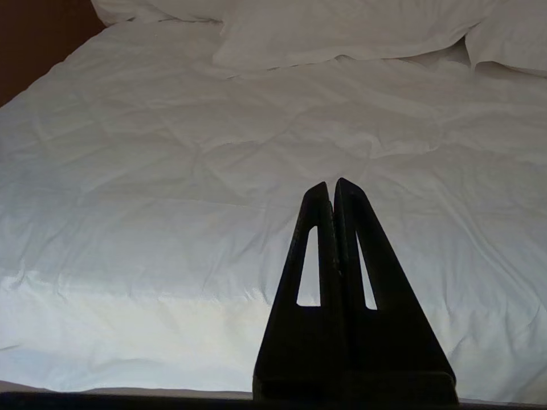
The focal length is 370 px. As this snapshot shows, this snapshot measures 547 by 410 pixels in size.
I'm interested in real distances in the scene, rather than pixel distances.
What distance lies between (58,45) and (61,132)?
1.603 m

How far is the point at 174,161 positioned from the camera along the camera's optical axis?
665mm

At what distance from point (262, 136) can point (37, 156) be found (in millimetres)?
407

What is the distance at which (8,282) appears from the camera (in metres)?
0.548

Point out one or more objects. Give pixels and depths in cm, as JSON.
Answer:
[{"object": "bed", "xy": [134, 200], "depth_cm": 59.8}]

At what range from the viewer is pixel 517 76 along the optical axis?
0.800 metres

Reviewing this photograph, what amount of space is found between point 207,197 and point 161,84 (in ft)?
1.406

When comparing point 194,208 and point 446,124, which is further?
point 446,124

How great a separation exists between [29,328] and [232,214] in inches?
14.04

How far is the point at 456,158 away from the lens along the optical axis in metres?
0.615

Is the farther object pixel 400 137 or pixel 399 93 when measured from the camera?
pixel 399 93

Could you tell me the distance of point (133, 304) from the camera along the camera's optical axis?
0.514m

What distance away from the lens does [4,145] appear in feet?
2.396

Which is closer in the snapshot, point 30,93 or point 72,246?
point 72,246

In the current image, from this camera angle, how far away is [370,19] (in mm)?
878

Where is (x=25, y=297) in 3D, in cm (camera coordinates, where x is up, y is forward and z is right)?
(-13.3, 55.1, -35.3)

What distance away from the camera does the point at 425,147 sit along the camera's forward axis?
643mm

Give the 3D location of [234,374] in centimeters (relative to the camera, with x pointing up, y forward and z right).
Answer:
(-24.4, 53.4, -5.5)
